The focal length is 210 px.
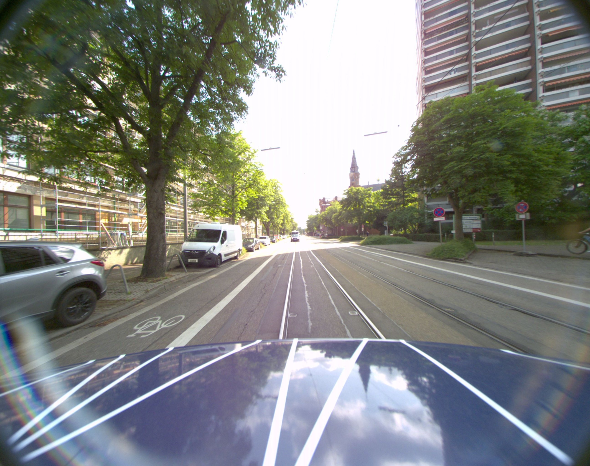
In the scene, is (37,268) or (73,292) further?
(73,292)

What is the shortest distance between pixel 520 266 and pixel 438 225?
66.7 ft

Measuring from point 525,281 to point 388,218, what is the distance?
1349 inches

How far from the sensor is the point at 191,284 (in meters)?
7.98

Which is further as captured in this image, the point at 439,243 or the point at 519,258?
the point at 439,243

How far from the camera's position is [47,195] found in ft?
49.7

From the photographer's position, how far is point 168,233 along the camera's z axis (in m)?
29.1

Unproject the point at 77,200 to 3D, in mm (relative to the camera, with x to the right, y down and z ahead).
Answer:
(-18129, -2877, 17216)

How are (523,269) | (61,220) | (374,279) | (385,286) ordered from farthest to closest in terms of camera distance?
(61,220)
(523,269)
(374,279)
(385,286)

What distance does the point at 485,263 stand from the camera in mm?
9630

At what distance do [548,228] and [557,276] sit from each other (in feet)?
67.6

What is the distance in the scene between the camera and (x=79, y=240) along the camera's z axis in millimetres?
17266

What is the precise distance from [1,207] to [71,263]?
1665 cm

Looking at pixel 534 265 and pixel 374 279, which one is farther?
pixel 534 265

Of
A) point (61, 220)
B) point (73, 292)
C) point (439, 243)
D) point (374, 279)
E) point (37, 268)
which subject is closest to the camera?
point (37, 268)

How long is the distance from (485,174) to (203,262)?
16666 mm

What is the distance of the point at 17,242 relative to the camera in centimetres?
1346

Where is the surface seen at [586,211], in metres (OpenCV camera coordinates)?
(23.34, -1.92, 16.67)

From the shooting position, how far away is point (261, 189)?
16761mm

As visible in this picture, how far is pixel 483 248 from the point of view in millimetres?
12670

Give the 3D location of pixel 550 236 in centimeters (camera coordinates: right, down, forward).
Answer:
(2255, 6, 1834)

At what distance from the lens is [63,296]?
13.1 feet

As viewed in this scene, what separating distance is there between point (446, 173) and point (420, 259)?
713cm
